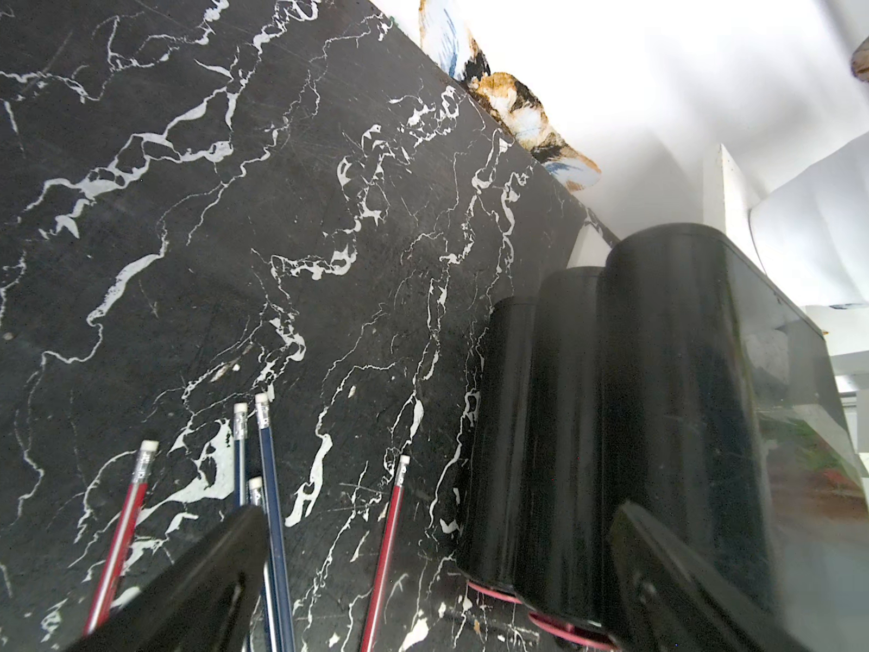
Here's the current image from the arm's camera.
Input: How far in front of the tool tip does the blue pencil at (270, 476) sit along the gripper's axis, ignoring sideways offset?
Output: 0.089 m.
Input: sideways move needed to align with the blue pencil at (270, 476)?
Output: Left 0.100 m.
